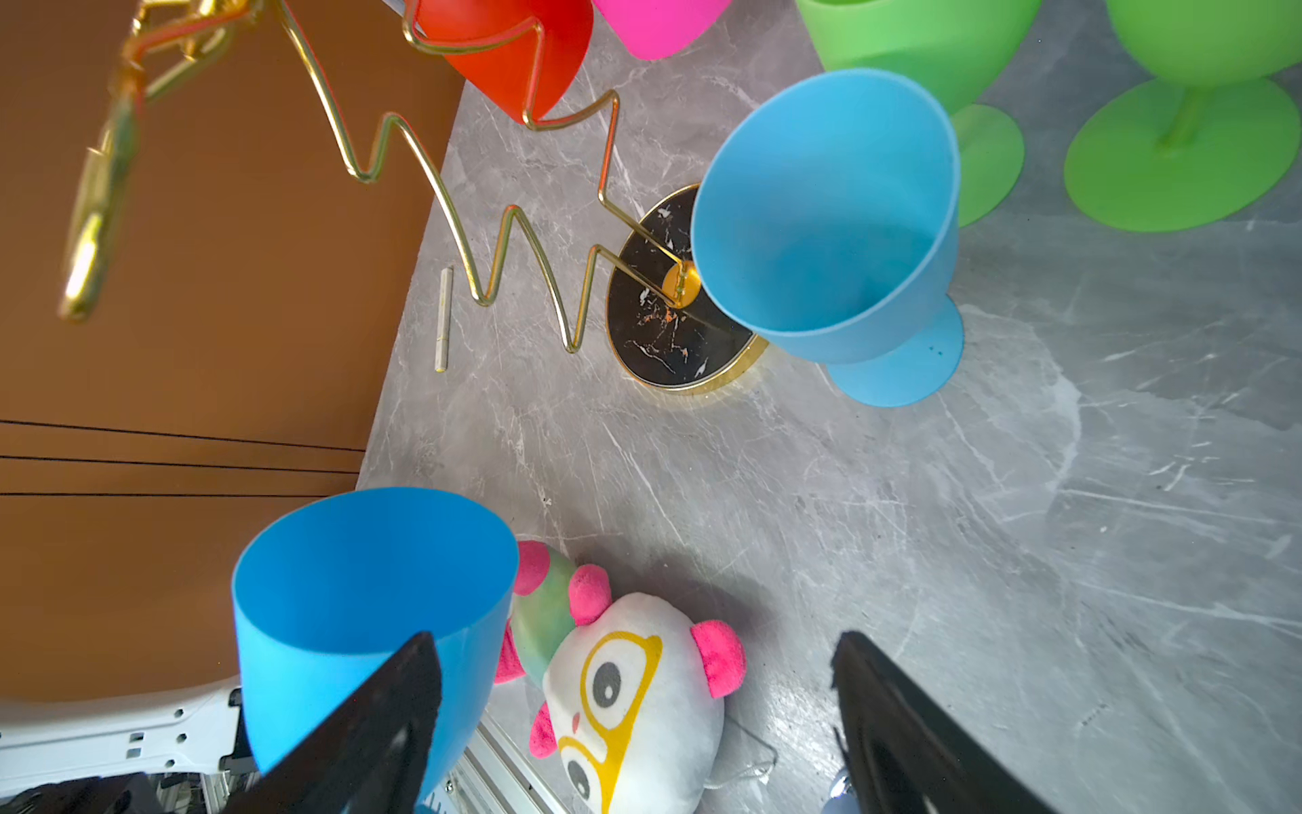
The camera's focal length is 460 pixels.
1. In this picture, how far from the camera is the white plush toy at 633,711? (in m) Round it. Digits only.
0.26
